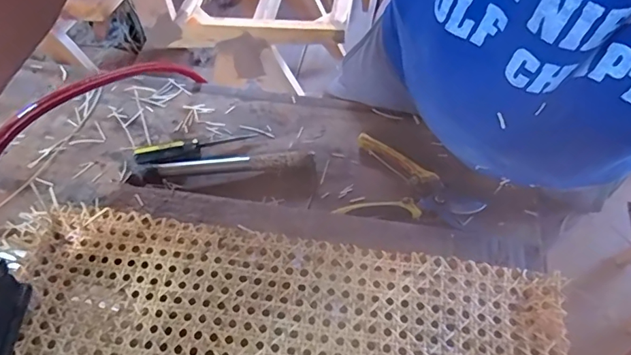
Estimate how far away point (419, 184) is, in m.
0.582
